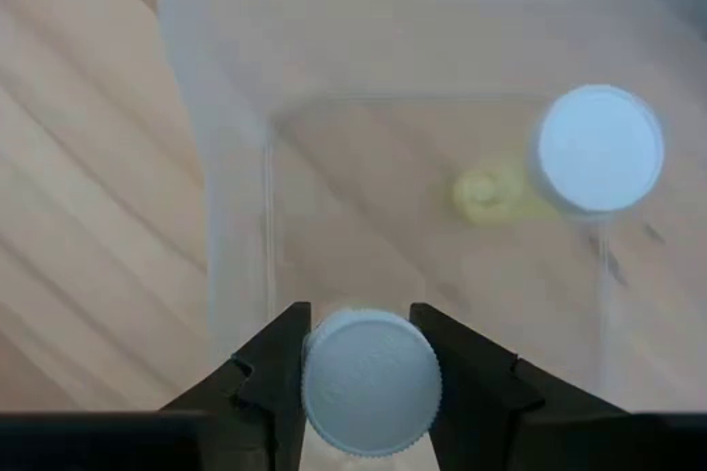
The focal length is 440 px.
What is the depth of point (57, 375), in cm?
15.4
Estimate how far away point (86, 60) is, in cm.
15.5
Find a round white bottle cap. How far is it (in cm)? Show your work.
Position in the image: (371, 370)
Opposite edges: (371, 309), (371, 455)
Apparent size = 455 − 309 = 146 px
Actual size ≈ 2.7 cm
Distance = focal length × actual size / apparent size = 440 × 2.7 / 146 = 8.1 cm
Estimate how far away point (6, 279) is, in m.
0.154
